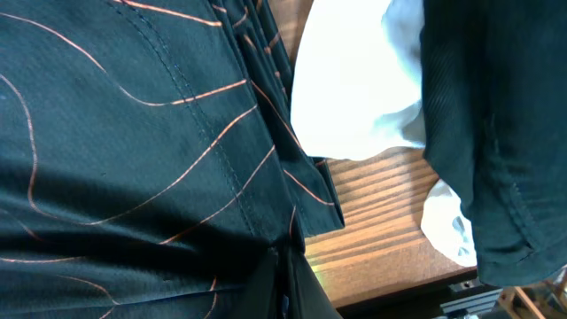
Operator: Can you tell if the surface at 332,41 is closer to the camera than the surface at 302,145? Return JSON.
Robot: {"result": true}
